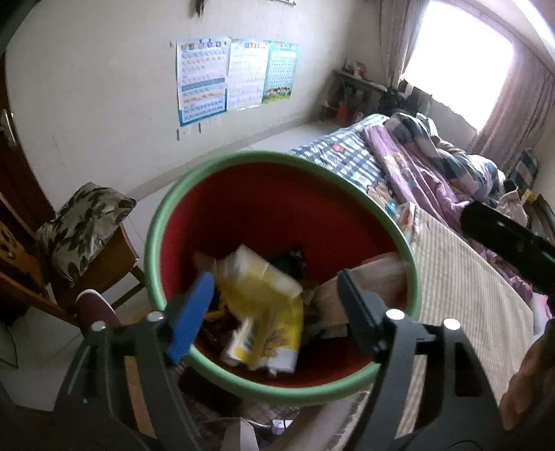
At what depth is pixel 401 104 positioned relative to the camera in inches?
76.02

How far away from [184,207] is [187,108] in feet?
4.315

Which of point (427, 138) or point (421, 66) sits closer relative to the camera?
point (427, 138)

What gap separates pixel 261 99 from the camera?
1.633 metres

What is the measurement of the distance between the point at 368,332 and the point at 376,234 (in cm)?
17.9

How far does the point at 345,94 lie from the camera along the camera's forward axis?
237.4 centimetres

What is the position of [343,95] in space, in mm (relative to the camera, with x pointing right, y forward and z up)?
(891, 2400, 1610)

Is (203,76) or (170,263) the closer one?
(170,263)

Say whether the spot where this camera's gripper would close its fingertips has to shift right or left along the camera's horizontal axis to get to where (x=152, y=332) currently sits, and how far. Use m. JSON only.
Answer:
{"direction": "left", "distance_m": 0.045}

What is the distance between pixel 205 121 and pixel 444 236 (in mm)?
1533

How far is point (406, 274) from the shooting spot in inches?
6.64

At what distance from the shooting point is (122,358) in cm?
5.3

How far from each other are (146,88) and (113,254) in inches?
36.21

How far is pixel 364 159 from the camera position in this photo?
3.573ft

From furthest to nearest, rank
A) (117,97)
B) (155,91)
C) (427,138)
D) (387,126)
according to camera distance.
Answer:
(387,126)
(427,138)
(155,91)
(117,97)

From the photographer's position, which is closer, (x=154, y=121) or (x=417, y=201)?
(x=417, y=201)

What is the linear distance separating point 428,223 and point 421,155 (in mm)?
1232

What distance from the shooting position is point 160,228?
15.5cm

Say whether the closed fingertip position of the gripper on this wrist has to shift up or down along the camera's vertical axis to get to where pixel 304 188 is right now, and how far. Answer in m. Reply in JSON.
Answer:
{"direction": "up", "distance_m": 0.071}

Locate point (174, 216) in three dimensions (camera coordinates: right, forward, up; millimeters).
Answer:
(-93, 179, 1)

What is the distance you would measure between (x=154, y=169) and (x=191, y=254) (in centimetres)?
133.8

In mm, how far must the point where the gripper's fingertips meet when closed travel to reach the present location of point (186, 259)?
127

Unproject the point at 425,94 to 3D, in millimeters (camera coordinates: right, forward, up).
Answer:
(1804, 1791, 1492)

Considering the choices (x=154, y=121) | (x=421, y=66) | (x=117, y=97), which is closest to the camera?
(x=117, y=97)

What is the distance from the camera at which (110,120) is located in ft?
2.652

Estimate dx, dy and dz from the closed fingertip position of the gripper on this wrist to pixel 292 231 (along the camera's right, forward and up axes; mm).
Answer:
(23, 171, 15)

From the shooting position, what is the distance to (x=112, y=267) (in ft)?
1.770
